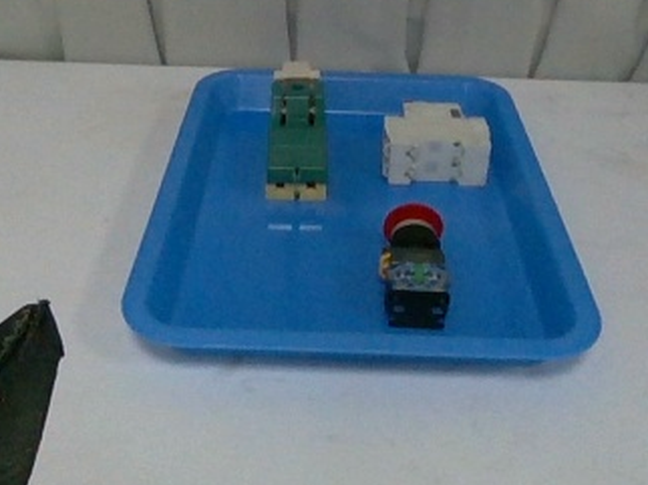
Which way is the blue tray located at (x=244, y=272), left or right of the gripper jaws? left
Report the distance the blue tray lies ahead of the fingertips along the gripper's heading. 32.0 centimetres
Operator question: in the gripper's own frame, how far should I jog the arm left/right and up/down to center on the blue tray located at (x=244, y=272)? left: 4.3 centimetres, down: 25.4 centimetres
